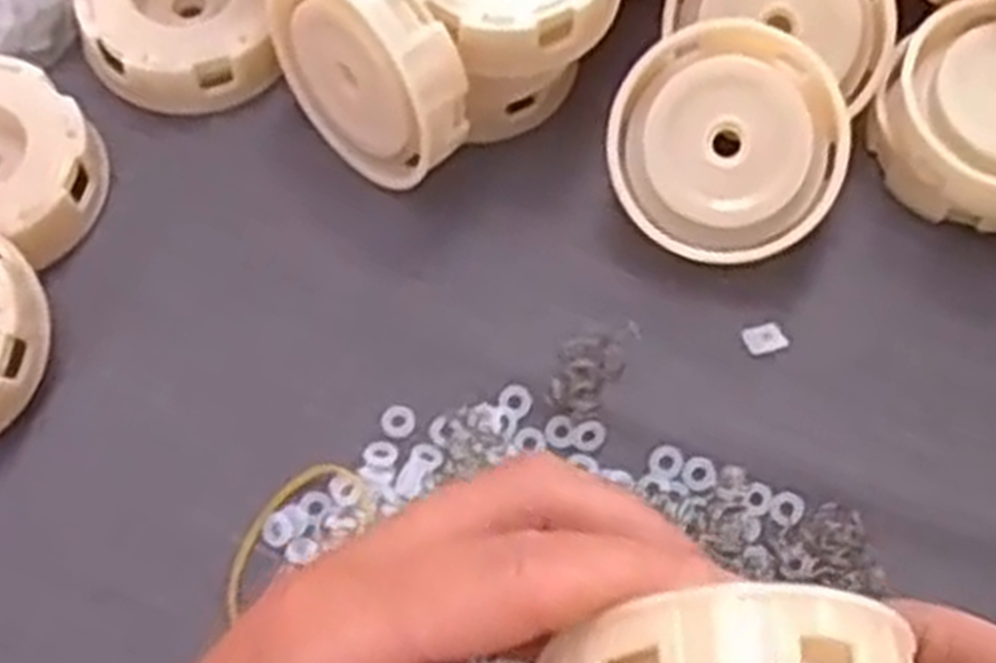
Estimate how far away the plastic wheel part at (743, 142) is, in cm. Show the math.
Endpoints: (728, 18), (728, 266)
Real span ≈ 7.3 cm
Span in pixels = 266 - 18 = 248 px
Focal length ≈ 1270 px
Distance = focal length · real span / span in pixels = 1270 · 7.3 / 248 = 37.4 cm
